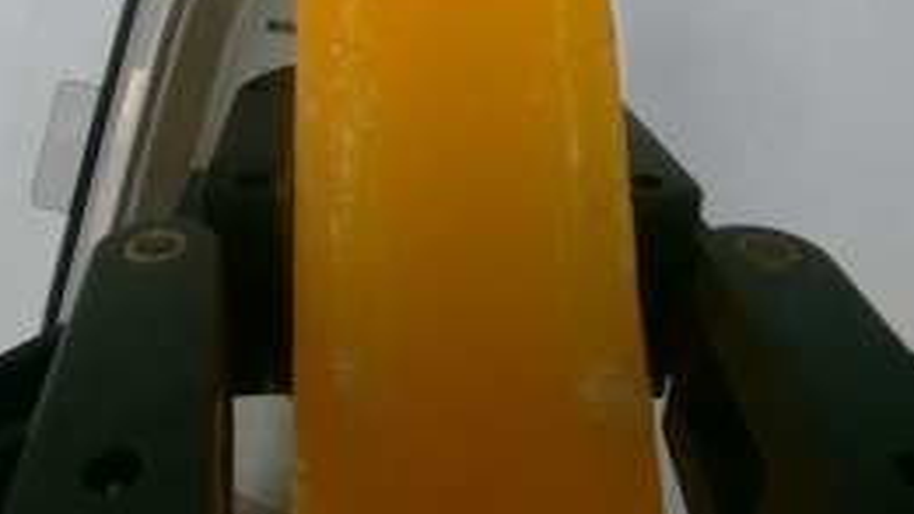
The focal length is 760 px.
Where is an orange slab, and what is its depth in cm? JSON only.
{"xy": [464, 166], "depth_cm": 7.4}
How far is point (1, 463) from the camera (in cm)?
6.7
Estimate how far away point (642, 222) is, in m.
0.080
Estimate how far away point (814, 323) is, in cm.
6.7
